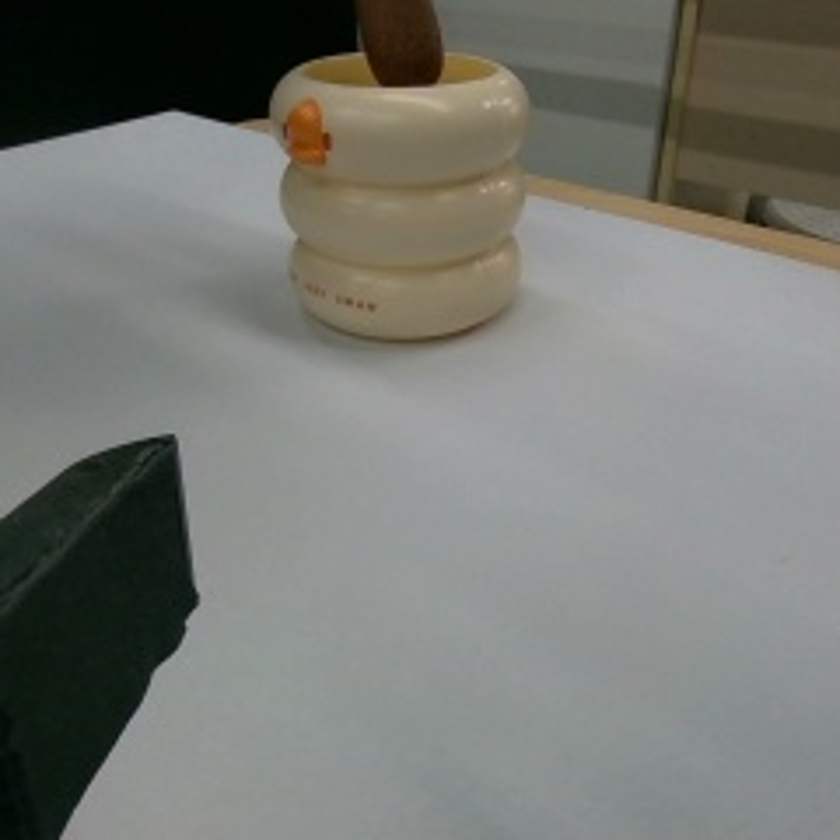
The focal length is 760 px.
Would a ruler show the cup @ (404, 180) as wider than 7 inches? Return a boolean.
False
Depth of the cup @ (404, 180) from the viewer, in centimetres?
Looks like 27.8 centimetres.
